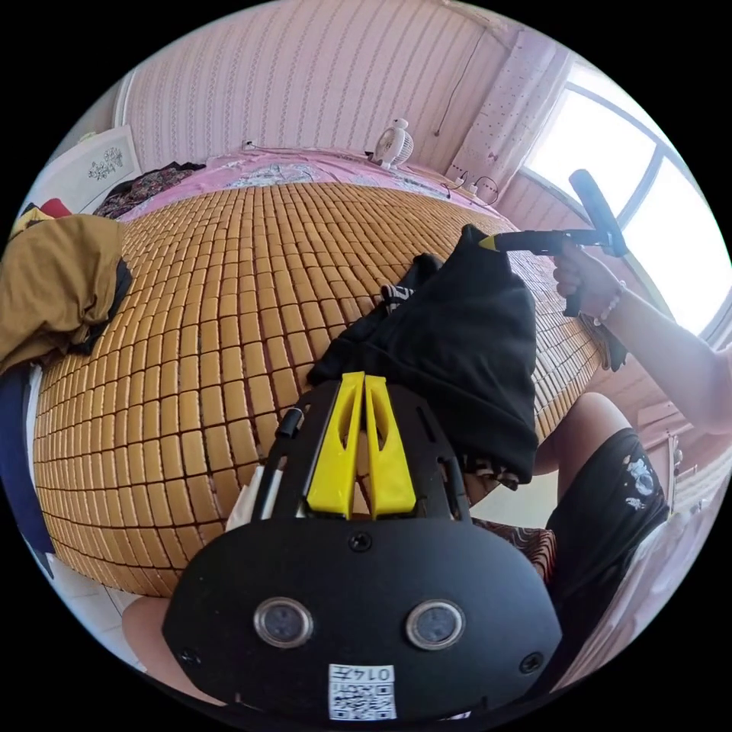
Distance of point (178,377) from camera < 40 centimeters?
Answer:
Yes
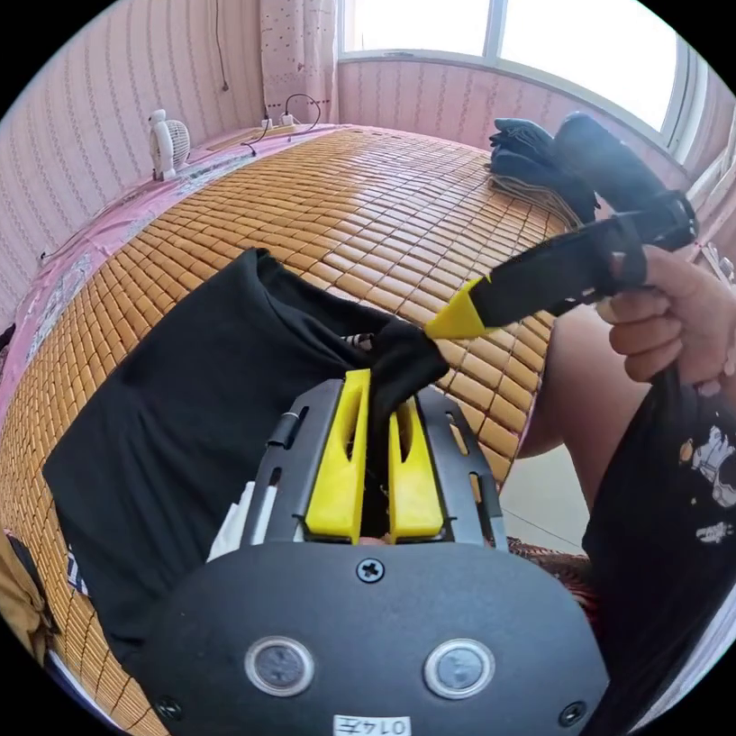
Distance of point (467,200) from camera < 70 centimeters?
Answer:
Yes
